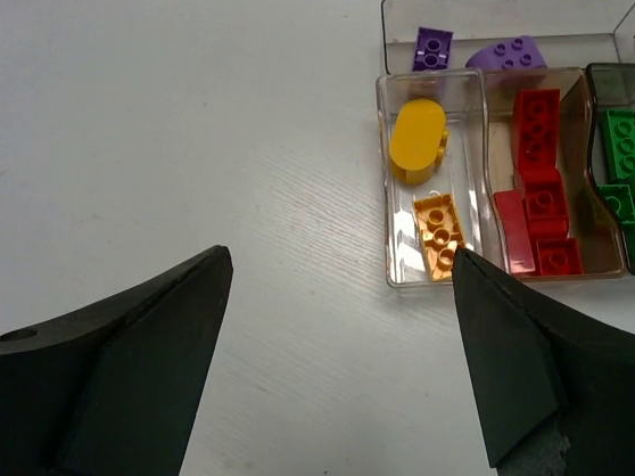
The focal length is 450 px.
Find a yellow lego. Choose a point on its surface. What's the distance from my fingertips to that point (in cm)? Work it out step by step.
Where the fingertips would meet: pixel (341, 259), depth ≈ 14.9 cm
Yellow lego: pixel (419, 140), depth ≈ 35.3 cm
Ahead = object depth - fingertip depth = 35.3 - 14.9 = 20.4 cm
Right of the fingertips ≈ 5.3 cm
Down from the fingertips ≈ -7.1 cm
Straight-line distance = √(ahead² + right² + down²) = √(20.4² + 5.3² + (-7.1)²) = 22.2 cm
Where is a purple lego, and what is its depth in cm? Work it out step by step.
Pixel: (434, 42)
Opposite edges: (416, 49), (449, 53)
Span in pixels = √((449 - 416)² + (53 - 49)²) = 33 px
True span ≈ 2.9 cm
Depth = focal length × true span / span in pixels = 450 × 2.9 / 33 = 39.5 cm
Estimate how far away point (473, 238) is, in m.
0.36
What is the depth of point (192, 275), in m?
0.12
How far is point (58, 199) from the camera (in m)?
0.39
